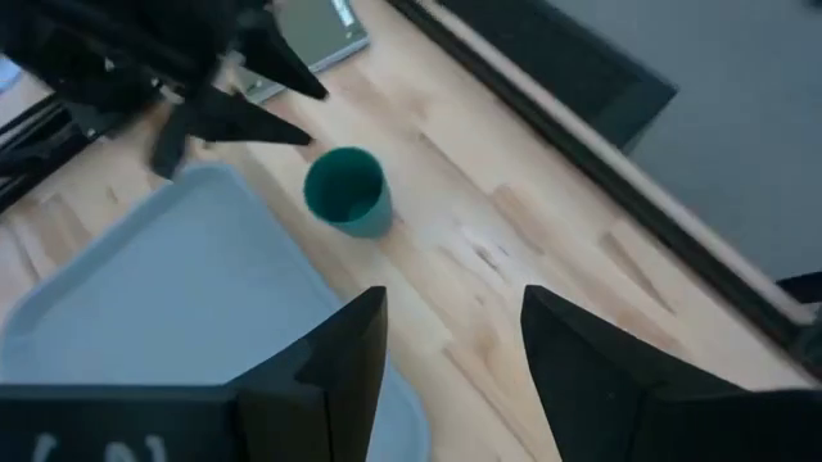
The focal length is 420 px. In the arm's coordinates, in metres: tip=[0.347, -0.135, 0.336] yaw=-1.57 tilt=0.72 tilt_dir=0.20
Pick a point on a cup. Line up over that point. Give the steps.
Cup: pixel (347, 193)
Spot straight below the gripper: (482, 361)
Error right in the image ≈ -0.144 m
Error up in the image ≈ 0.184 m
Image right, in the arm's axes = (cos(yaw), sin(yaw)) = (cos(-1.57), sin(-1.57)) = (0.001, -1.000)
Image up, in the arm's axes = (-sin(yaw), cos(yaw)) = (1.000, 0.001)
Move = error right · image right + error up · image up = -0.144 · (0.001, -1.000) + 0.184 · (1.000, 0.001) = (0.184, 0.144) m
New position = tip + move = (0.347, -0.135) + (0.184, 0.144) = (0.531, 0.009) m
Distance to move = √(0.184² + 0.144²) = 0.234 m
Lined up before moving (within 0.02 m)? 0.234 ≥ 0.02, so no
